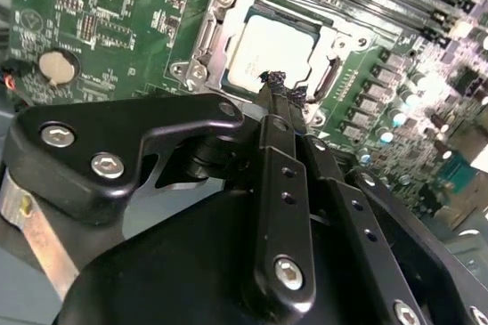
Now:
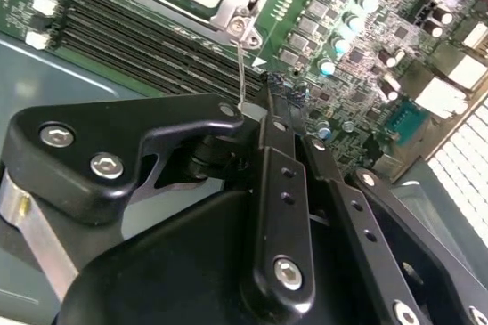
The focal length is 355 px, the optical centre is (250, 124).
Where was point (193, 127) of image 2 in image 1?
on the gripper
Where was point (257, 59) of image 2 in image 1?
[322, 133]
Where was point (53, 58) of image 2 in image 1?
hidden
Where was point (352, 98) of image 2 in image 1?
[407, 156]
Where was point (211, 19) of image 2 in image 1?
hidden
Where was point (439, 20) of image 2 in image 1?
[487, 90]
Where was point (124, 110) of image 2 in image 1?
on the gripper
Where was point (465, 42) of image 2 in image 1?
out of view
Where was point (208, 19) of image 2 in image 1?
hidden
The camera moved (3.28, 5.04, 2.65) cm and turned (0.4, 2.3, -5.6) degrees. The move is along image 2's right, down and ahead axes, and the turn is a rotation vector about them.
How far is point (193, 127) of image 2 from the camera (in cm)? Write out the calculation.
In image 1: it moves with the camera, so can't triangulate
Depth ≈ 9.8 cm
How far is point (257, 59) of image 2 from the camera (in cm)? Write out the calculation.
In image 1: (322, 133)
Lens distortion: small
With the camera's turn undone = (322, 133) rotated by (-0.4, -2.3, 5.6) degrees = (306, 142)
Disparity in y = 142 − 59 = 83 px
Pixels from centre = 142 − 124 = 18 px
Depth = (focal length × move down − pixels from centre × move ahead) / disparity = (355 × 5.04 − 18 × 2.65) / 83 = (1789.2 − 47.7) / 83 = 1741.5 / 83 = 21.0 cm
